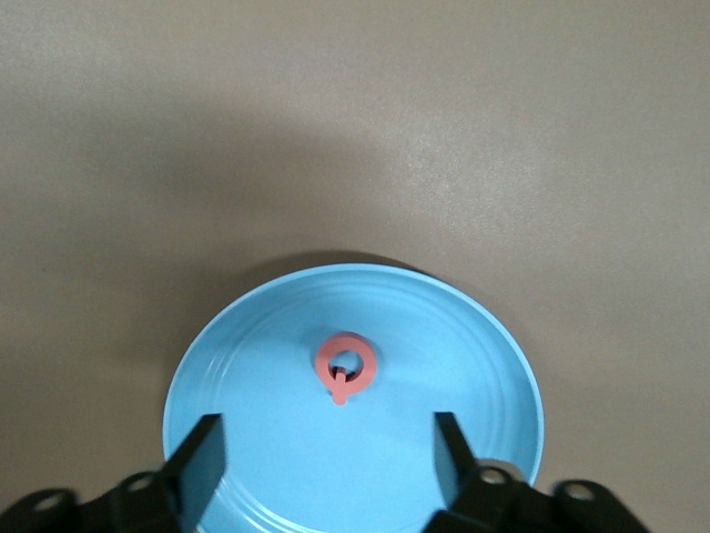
Prompt: wrist view, how much up or down to line the jaws with the blue plate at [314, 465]?
A) 6 cm up
B) 6 cm down
Response: B) 6 cm down

Prompt: The blue plate is to the right of the end effector, true?
A) Yes
B) No
Response: B) No

Prompt: how far ahead along the gripper direction is the blue plate
A) 5 cm
B) 7 cm
C) 3 cm
D) 10 cm
Response: B) 7 cm

